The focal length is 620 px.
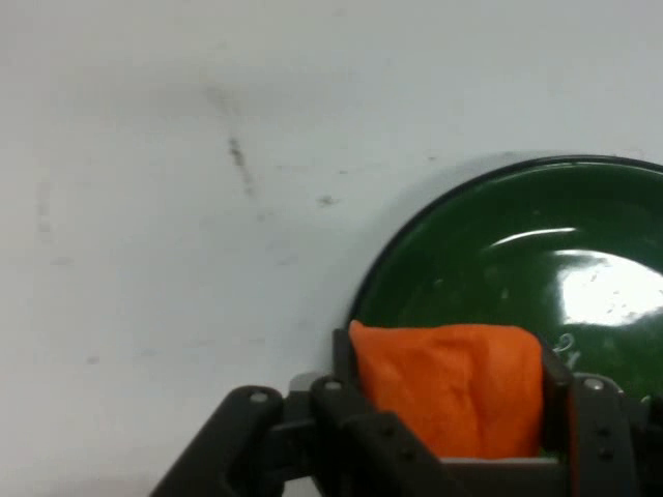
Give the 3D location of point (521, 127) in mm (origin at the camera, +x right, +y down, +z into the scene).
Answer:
(101, -64, 336)

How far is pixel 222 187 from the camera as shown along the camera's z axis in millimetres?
349

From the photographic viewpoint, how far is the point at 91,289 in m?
0.340

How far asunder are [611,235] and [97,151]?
282 millimetres

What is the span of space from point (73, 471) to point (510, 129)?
28.4cm

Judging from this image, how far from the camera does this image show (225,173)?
35.1cm

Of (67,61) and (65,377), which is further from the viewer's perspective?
(67,61)

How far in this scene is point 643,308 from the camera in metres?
0.300

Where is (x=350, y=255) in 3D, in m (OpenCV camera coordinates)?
(0.010, 0.004, 0.328)

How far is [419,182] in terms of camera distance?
0.335 m

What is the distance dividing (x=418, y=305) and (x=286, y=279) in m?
0.071

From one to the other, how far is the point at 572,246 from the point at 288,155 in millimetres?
156

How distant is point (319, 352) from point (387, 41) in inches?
7.14

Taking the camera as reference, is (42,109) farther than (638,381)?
Yes

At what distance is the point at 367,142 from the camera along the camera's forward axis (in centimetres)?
34.6

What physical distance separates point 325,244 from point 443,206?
67 mm

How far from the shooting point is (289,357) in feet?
1.036

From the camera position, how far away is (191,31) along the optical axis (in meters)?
0.378

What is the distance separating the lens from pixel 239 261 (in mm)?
334

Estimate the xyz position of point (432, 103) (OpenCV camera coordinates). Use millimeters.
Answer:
(55, -80, 347)
